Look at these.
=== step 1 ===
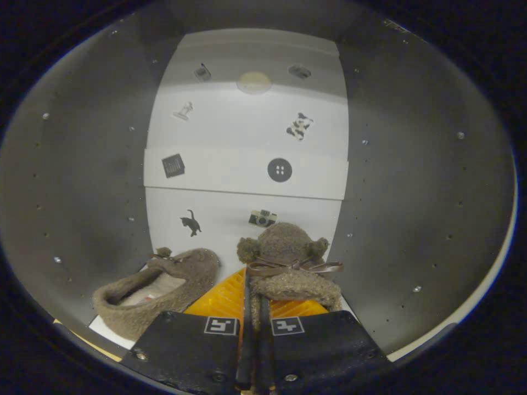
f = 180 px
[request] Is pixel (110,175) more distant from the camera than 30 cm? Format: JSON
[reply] {"result": false}
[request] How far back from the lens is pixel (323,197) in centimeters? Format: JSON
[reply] {"result_cm": 29.2}
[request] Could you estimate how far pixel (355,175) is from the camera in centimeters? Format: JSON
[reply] {"result_cm": 25.9}
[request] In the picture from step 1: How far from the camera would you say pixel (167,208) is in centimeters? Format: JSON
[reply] {"result_cm": 28.3}
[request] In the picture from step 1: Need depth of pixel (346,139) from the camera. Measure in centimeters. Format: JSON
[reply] {"result_cm": 27.7}
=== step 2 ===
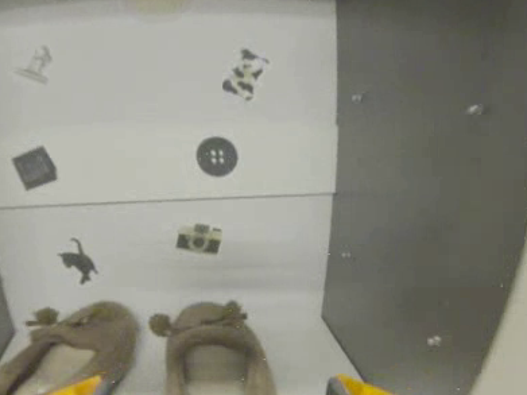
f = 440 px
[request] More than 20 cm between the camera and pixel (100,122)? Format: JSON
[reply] {"result": true}
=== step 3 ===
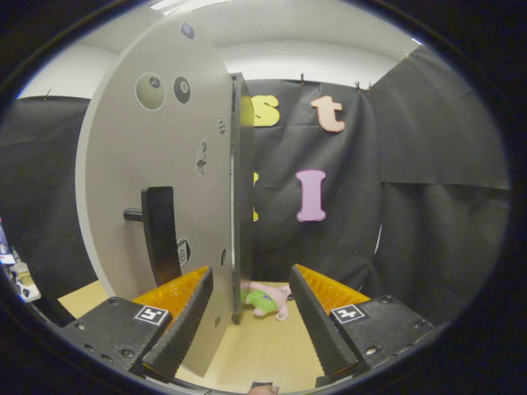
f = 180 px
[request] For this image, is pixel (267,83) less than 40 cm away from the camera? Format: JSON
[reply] {"result": false}
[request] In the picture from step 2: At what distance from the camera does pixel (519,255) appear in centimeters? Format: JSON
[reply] {"result_cm": 17.7}
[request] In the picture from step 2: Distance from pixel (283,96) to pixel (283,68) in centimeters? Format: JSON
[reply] {"result_cm": 3.1}
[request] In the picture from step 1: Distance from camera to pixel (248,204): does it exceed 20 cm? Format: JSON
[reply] {"result": true}
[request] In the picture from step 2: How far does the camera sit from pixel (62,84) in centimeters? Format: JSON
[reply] {"result_cm": 35.5}
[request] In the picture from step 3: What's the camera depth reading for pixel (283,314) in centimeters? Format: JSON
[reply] {"result_cm": 56.6}
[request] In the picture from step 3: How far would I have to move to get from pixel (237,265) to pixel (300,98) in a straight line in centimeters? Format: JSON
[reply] {"result_cm": 101.7}
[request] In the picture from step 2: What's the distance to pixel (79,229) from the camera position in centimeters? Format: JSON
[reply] {"result_cm": 38.9}
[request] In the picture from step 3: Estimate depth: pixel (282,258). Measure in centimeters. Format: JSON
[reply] {"result_cm": 94.3}
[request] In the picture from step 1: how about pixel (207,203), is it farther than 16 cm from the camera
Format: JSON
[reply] {"result": true}
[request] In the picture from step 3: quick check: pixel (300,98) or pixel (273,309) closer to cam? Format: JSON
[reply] {"result": "pixel (273,309)"}
